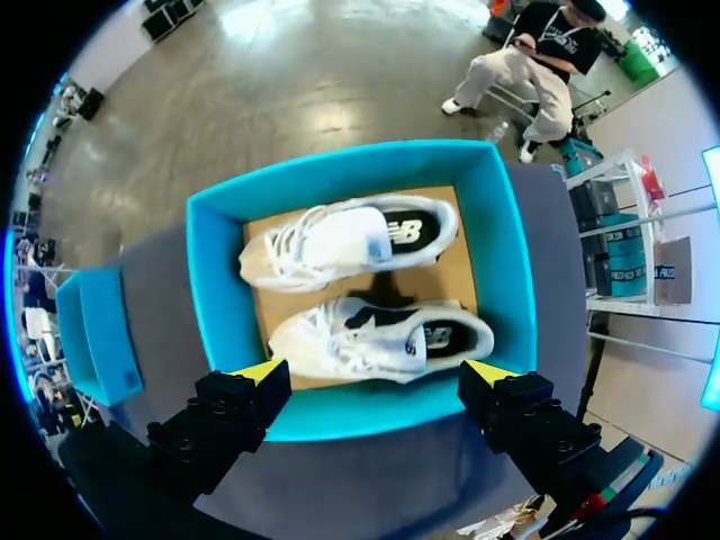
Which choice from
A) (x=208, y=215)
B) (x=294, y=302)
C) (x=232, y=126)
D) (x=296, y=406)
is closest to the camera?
(x=208, y=215)

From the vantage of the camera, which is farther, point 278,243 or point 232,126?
point 232,126

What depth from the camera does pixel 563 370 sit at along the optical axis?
381mm

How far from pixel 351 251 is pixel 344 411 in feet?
0.64

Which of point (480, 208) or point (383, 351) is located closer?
point (383, 351)

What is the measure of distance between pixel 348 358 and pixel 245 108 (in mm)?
1703

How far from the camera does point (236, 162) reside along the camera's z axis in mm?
1097

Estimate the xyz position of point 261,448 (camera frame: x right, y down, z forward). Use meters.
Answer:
(-0.227, 0.341, 0.339)

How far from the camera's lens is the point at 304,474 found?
342 millimetres

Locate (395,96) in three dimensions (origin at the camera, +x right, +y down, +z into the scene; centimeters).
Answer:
(12.4, -114.0, 117.5)

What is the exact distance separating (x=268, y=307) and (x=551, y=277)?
1.726 ft

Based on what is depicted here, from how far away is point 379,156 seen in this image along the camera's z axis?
23.4 cm

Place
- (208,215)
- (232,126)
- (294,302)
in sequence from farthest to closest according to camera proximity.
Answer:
(232,126) > (294,302) > (208,215)

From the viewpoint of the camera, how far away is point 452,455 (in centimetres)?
36.2

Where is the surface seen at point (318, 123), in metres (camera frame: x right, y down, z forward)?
(-0.329, -0.890, 1.138)

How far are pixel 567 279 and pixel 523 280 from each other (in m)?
0.28

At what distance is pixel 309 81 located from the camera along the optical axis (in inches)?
45.12

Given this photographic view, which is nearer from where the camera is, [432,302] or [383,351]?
[383,351]

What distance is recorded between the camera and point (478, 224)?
31.3cm

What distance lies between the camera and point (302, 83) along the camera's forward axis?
1.14 meters

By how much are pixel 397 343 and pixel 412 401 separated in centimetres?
8.1

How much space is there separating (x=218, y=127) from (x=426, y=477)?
6.481 ft

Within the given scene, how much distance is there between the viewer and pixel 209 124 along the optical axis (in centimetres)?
108.2
